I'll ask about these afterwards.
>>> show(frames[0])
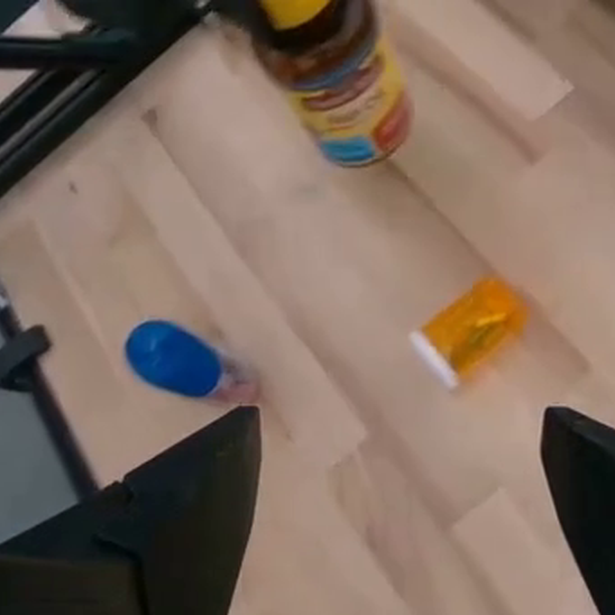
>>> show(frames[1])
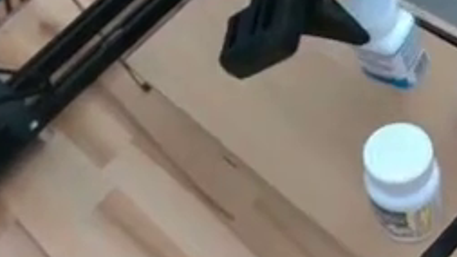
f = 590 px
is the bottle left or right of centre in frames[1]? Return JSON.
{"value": "right"}
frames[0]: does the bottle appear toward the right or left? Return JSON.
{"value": "left"}
